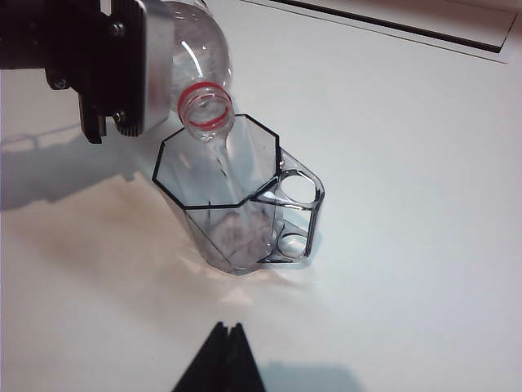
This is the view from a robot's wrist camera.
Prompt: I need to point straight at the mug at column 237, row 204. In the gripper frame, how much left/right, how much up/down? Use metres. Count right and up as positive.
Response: -0.009, -0.030

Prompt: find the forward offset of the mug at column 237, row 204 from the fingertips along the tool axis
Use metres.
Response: 0.110

